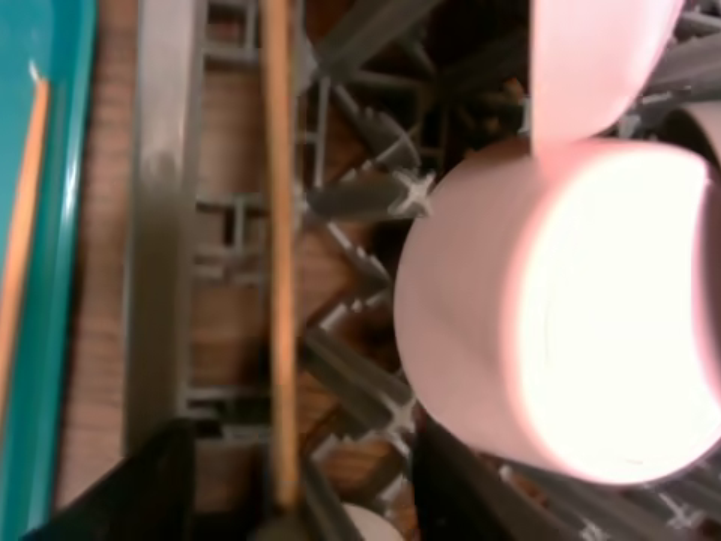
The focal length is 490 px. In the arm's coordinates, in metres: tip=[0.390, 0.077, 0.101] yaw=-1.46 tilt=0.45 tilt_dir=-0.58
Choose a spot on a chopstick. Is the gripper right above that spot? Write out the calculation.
Chopstick: pixel (27, 188)
Going straight down, the gripper lands at: (228, 336)
Gap right in the picture: about -0.068 m
Gap up in the picture: about 0.055 m
Picture right, in the arm's axes = (cos(yaw), sin(yaw)) = (cos(-1.46), sin(-1.46)) = (0.111, -0.994)
Picture up, in the arm's axes = (-sin(yaw), cos(yaw)) = (0.994, 0.111)
Move = gap right * picture right + gap up * picture up = -0.068 * (0.111, -0.994) + 0.055 * (0.994, 0.111) = (0.047, 0.074) m
Target = tip + move = (0.390, 0.077) + (0.047, 0.074) = (0.437, 0.151) m
Distance to move = sqrt(0.047^2 + 0.074^2) = 0.088 m
Lined up (within 0.02 m)? 0.088 >= 0.02, so no
